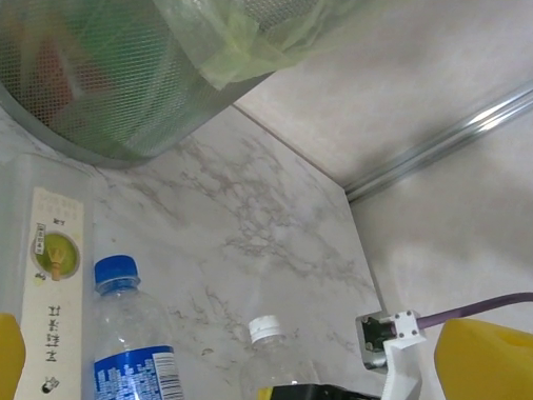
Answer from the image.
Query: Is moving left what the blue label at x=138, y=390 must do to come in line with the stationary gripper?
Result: No
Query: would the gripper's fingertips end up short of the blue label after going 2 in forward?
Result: Yes
